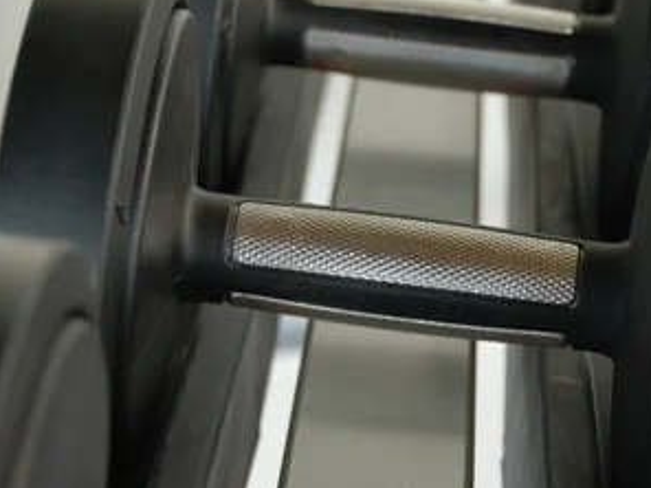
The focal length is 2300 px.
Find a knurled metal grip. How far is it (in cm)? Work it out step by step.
Position in the image: (403, 251)
Edge pixels: (232, 229), (579, 273)
Apparent span = √((579 - 232)² + (273 - 229)²) = 350 px
Real span ≈ 11.0 cm
Distance = focal length × real span / apparent span = 2300 × 11.0 / 350 = 72.3 cm
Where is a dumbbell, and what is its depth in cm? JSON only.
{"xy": [429, 273], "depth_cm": 72.2}
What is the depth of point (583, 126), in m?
0.926
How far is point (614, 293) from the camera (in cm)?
71.9
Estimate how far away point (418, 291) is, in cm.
72.4
